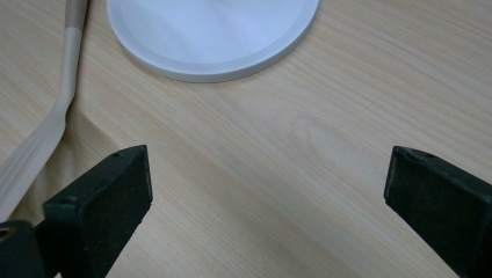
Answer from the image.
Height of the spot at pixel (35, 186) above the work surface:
0.0 cm
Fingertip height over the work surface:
8.3 cm
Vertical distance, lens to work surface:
19.2 cm
